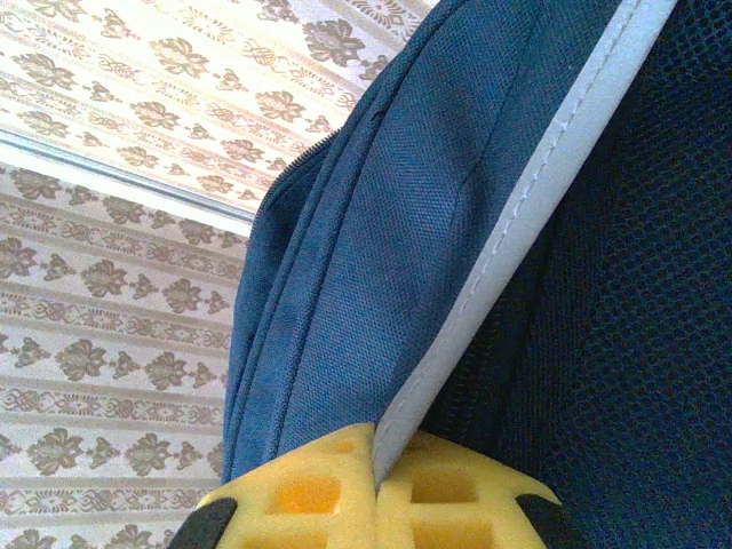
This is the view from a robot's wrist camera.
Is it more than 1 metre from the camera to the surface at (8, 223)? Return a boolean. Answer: false
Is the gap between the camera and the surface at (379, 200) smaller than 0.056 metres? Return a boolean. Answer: false
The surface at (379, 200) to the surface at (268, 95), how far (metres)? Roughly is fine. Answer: 0.55
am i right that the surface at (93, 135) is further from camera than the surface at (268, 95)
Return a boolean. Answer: true
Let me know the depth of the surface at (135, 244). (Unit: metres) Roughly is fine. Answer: 0.82
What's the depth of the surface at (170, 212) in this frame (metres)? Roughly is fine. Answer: 0.87
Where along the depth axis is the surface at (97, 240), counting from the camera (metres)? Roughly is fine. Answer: 0.78
